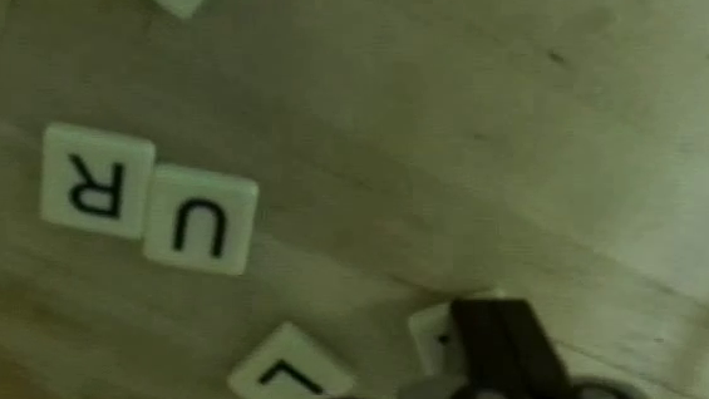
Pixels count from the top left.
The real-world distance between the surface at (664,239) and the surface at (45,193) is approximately 11.0 centimeters.
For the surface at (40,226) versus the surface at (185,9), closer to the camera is the surface at (185,9).
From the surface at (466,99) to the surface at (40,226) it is 8.0 centimeters.
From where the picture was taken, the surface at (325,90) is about 15.6 centimeters away.
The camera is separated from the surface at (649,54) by 15.2 centimeters.
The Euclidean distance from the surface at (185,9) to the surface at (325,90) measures 2.7 centimeters.
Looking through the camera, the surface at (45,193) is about 16.1 centimeters away.
